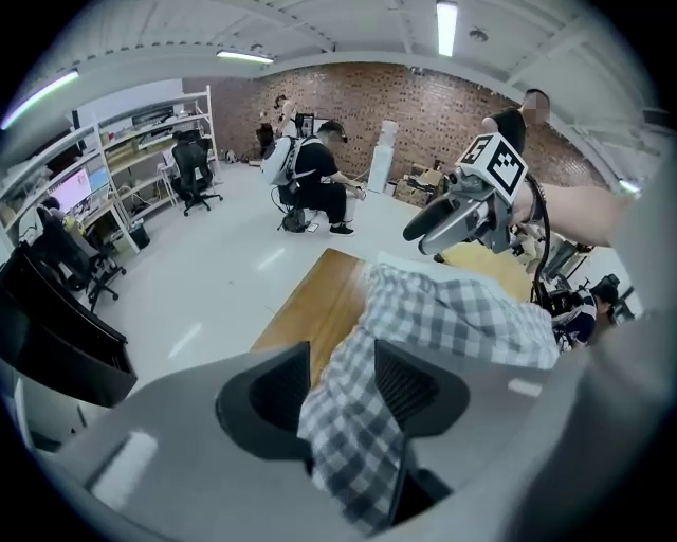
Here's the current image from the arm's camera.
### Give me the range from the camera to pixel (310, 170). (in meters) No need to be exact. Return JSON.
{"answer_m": 1.2}

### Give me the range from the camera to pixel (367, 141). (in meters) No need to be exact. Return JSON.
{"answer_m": 2.6}

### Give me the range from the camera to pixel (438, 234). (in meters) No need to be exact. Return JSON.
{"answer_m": 0.2}

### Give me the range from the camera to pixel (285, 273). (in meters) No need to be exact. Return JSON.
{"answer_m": 1.3}

